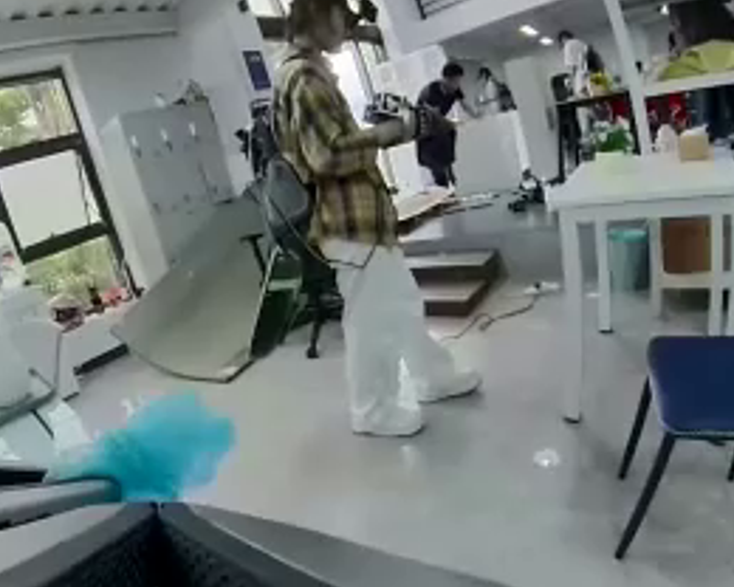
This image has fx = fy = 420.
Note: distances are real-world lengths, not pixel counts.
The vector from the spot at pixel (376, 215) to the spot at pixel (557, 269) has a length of 1.93 metres.
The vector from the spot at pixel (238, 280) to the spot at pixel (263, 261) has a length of 0.43 metres.
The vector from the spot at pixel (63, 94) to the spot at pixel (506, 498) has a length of 4.04 metres.
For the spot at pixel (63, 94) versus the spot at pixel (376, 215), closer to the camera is the spot at pixel (376, 215).
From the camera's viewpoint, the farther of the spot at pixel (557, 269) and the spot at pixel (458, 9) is the spot at pixel (458, 9).
